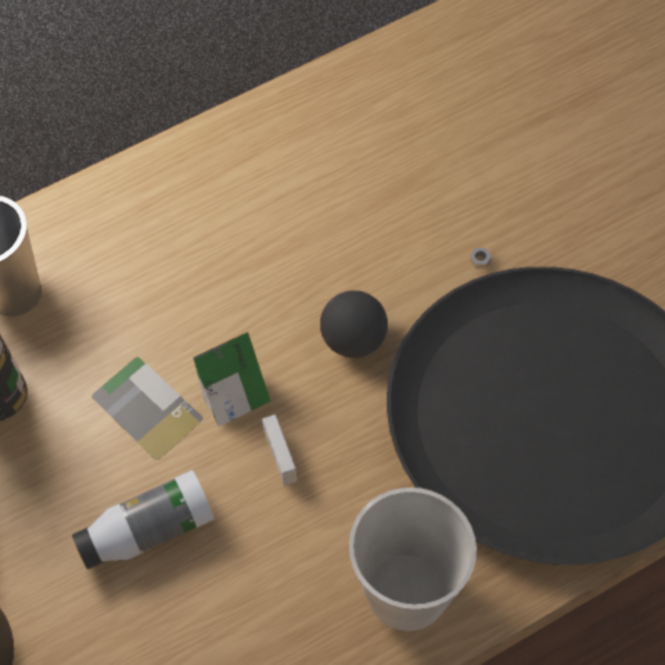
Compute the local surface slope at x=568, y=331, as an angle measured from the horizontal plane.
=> approx. 0 deg
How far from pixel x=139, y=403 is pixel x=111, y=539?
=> approx. 0.138 m
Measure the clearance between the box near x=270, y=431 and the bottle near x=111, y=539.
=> approx. 0.062 m
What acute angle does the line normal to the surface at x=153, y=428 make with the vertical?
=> approx. 0 deg
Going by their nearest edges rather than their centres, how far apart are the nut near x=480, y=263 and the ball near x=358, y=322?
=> approx. 0.101 m
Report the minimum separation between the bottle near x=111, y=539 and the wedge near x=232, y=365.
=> approx. 0.055 m
